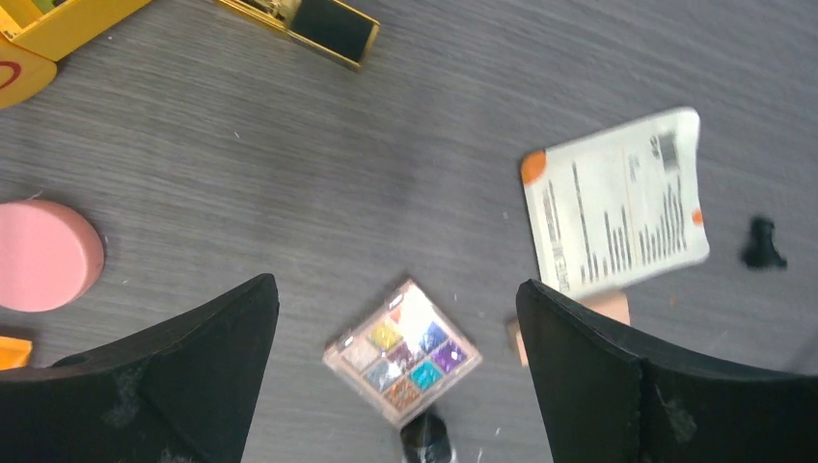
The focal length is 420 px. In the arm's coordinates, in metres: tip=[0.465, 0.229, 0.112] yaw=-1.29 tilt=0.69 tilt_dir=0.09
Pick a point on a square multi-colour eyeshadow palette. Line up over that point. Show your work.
Square multi-colour eyeshadow palette: pixel (404, 356)
Going straight down, the gripper lands at: (374, 236)
Gap right in the picture ~ 0.017 m
Gap up in the picture ~ -0.075 m
Picture right, in the arm's axes = (cos(yaw), sin(yaw)) = (cos(-1.29), sin(-1.29)) = (0.277, -0.961)
Picture up, in the arm's axes = (-sin(yaw), cos(yaw)) = (0.961, 0.277)
Move = gap right * picture right + gap up * picture up = 0.017 * (0.277, -0.961) + (-0.075) * (0.961, 0.277) = (-0.067, -0.037) m
Goal = tip + move = (0.465, 0.229) + (-0.067, -0.037) = (0.398, 0.192) m
Distance to move = sqrt((-0.067)**2 + (-0.037)**2) = 0.077 m
Lined up to begin with (within 0.02 m)? 0.077 >= 0.02, so no
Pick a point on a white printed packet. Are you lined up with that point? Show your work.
White printed packet: pixel (609, 183)
Going straight down, the gripper lands at: (374, 236)
Gap right in the picture ~ 0.141 m
Gap up in the picture ~ 0.028 m
Picture right, in the arm's axes = (cos(yaw), sin(yaw)) = (cos(-1.29), sin(-1.29)) = (0.277, -0.961)
Picture up, in the arm's axes = (-sin(yaw), cos(yaw)) = (0.961, 0.277)
Move = gap right * picture right + gap up * picture up = 0.141 * (0.277, -0.961) + 0.028 * (0.961, 0.277) = (0.066, -0.128) m
Goal = tip + move = (0.465, 0.229) + (0.066, -0.128) = (0.531, 0.101) m
Distance to move = sqrt(0.066**2 + (-0.128)**2) = 0.144 m
Lined up (within 0.02 m)? 0.144 >= 0.02, so no
